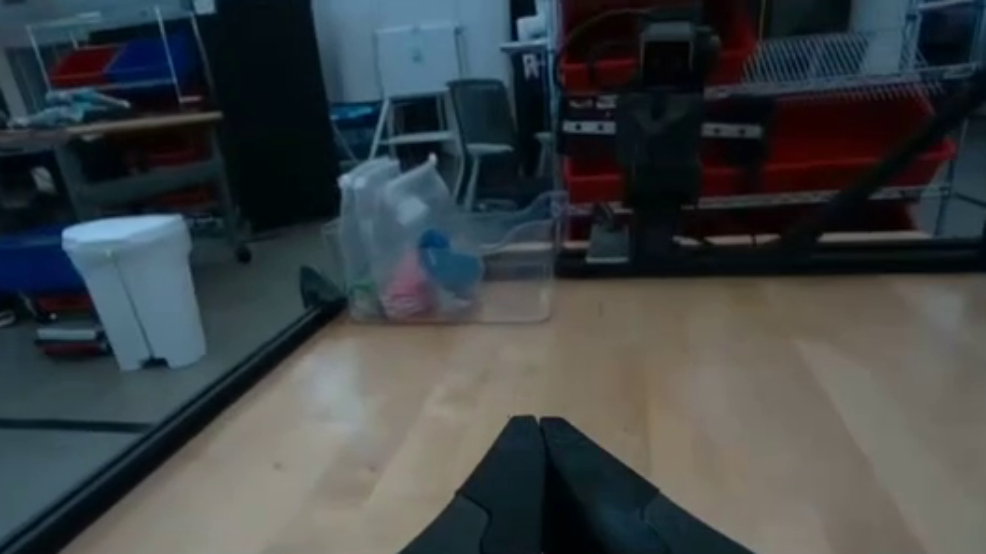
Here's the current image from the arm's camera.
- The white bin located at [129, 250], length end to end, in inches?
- I make the white bin located at [129, 250] about 24.3 inches.
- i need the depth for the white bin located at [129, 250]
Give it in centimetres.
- About 234.3 centimetres from the camera.
